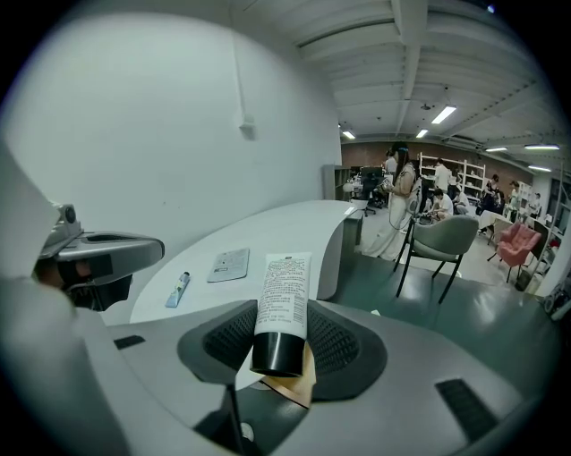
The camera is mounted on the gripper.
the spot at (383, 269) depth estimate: 49 in
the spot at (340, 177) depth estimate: 67 in
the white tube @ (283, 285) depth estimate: 4 in
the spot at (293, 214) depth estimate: 31 in
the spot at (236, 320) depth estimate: 3 in
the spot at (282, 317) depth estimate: 4 in
